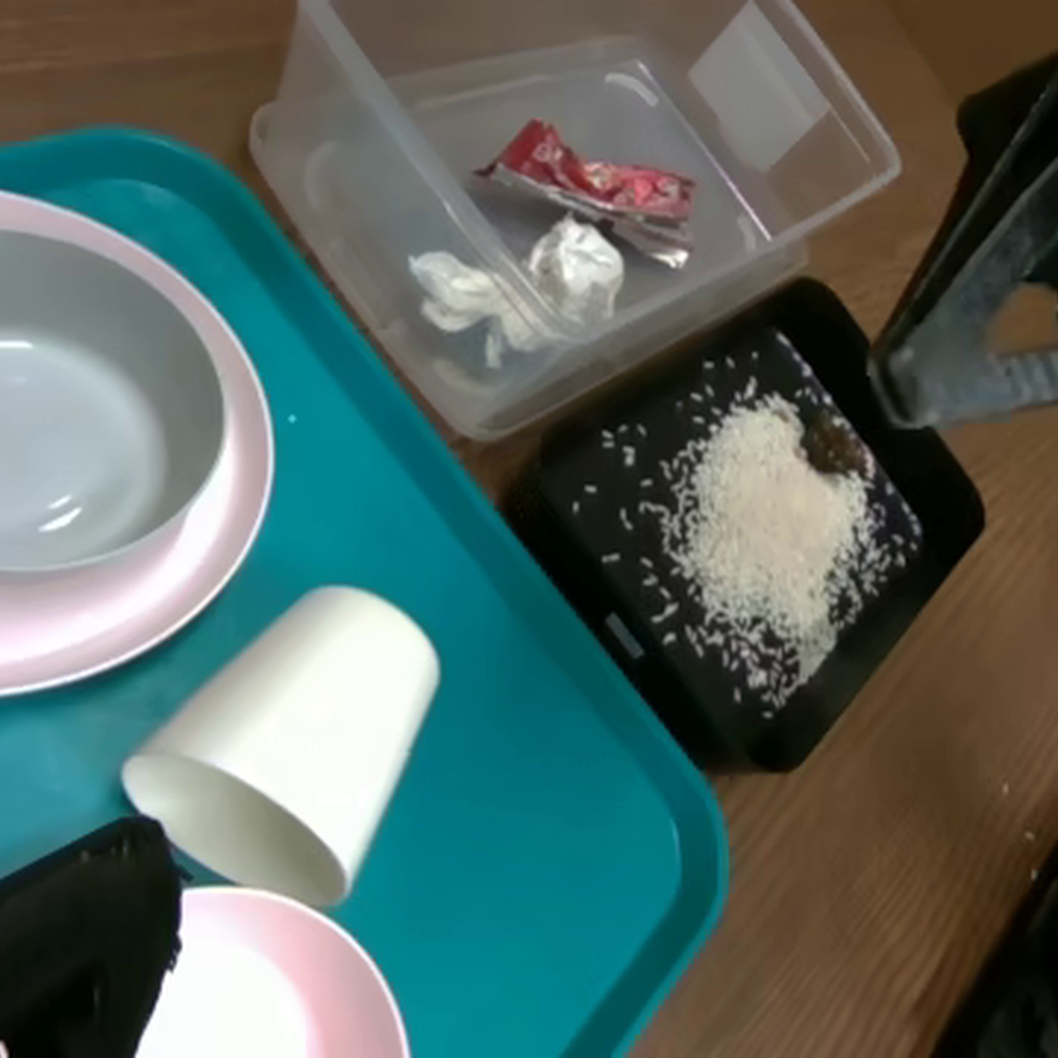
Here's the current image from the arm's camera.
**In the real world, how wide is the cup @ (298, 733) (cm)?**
6.6 cm

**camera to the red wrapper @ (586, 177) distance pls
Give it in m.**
0.503 m

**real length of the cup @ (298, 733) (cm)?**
9.7 cm

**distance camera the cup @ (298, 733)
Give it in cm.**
27.5 cm

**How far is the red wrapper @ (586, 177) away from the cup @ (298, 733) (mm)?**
342 mm

